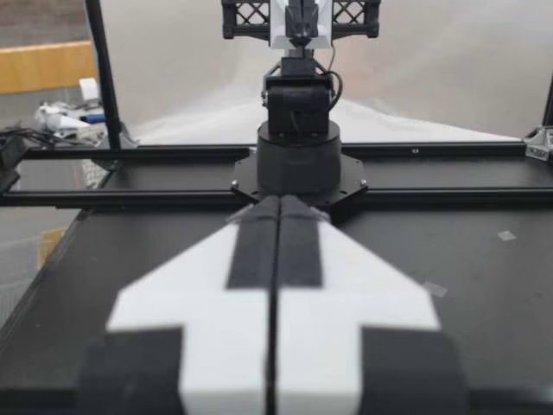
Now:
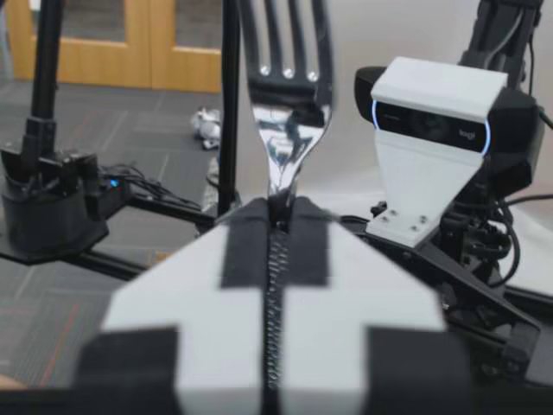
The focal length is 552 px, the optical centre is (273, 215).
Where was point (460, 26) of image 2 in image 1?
out of view
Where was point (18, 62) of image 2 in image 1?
out of view
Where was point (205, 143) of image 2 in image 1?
[55, 135]
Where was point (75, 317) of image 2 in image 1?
out of view
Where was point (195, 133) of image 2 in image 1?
[43, 129]
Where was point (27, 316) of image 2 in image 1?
out of view
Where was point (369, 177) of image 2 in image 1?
[225, 94]
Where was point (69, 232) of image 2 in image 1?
out of view
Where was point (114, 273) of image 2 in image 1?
[37, 202]
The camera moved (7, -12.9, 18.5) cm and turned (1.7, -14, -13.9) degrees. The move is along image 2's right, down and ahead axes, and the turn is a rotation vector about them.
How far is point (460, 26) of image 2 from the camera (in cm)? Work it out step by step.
Same point in image 1: out of view, so can't triangulate
Estimated depth ~ 72.7 cm
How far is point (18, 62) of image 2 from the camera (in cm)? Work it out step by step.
Same point in image 1: out of view, so can't triangulate
Estimated depth ~ 356.9 cm
